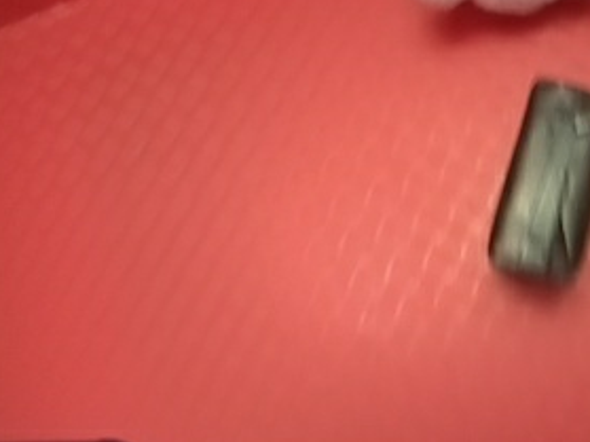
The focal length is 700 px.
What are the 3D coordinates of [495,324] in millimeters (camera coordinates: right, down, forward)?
(55, 29, 187)

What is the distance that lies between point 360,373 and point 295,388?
1.9 centimetres

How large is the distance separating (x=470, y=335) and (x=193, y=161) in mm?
98

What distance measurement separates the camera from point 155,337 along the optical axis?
21.3 cm

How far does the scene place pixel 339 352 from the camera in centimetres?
19.8

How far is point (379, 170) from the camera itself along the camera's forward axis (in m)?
0.202

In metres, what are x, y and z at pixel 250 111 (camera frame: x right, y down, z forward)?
(-0.014, -0.033, 0.216)

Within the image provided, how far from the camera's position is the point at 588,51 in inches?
7.46

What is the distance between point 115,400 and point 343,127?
10.5 centimetres

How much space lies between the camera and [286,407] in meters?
0.200

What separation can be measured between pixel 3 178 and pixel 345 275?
0.116 metres

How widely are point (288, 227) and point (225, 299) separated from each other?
0.028 m

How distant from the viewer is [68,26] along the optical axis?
0.236 metres

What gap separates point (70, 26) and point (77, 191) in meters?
0.054

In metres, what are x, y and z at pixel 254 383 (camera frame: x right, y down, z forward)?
(-0.012, 0.047, 0.203)

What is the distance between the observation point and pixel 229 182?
0.703 ft

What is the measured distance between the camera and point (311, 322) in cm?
20.1

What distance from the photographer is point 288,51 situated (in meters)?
0.215
